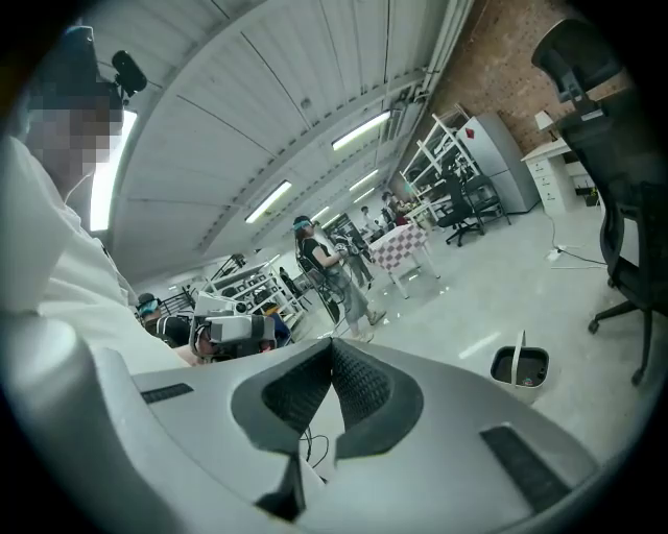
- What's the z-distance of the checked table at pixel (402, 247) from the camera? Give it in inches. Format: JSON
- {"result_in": 71.7}
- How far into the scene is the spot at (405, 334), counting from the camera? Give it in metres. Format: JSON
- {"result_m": 1.395}
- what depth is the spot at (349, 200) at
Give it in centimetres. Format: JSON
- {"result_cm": 525.2}
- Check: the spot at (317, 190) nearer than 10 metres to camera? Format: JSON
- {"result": true}
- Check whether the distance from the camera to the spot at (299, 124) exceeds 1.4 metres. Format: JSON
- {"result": true}
